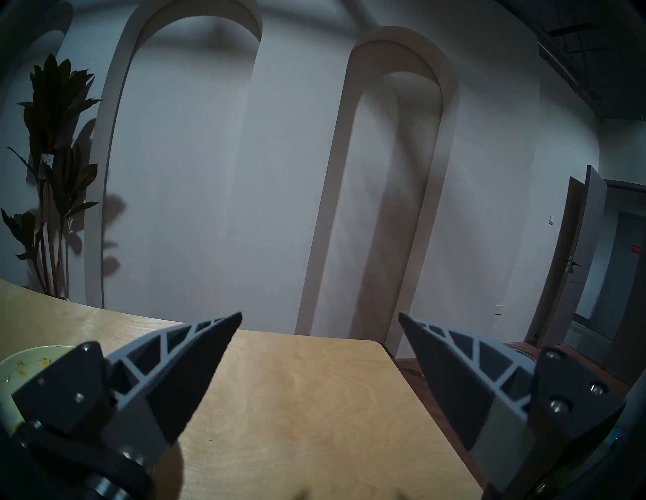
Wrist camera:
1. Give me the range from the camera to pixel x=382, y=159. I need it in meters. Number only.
1.62
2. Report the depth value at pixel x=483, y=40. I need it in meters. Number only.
1.39
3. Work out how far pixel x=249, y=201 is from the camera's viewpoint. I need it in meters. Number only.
1.32
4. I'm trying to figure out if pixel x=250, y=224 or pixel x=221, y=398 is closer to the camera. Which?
pixel x=221, y=398
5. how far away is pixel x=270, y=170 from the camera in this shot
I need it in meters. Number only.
1.31
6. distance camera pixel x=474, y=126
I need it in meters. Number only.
1.51
